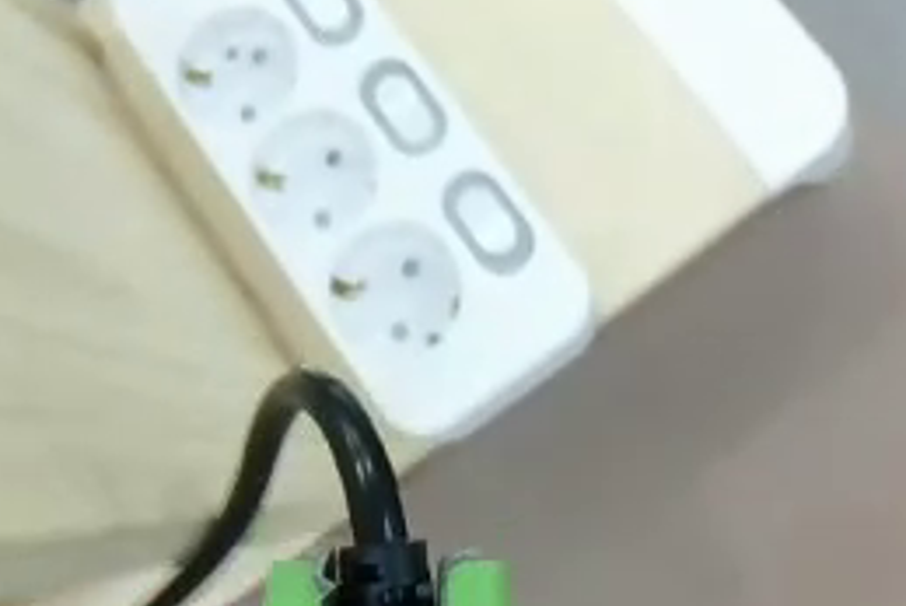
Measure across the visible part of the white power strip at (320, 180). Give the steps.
Actual size ≈ 7.1 cm
Endpoints: (251, 233), (447, 86)
Apparent size = √((447 - 251)² + (233 - 86)²) = 245 px
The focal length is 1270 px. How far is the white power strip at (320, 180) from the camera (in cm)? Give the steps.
Distance from the camera = focal length × actual size / apparent size = 1270 × 7.1 / 245 = 36.8 cm
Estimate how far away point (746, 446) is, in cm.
41.3
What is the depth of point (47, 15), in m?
0.39
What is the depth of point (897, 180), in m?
0.41
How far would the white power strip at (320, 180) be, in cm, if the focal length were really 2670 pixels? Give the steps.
Distance from the camera = focal length × actual size / apparent size = 2670 × 7.1 / 245 = 77.4 cm
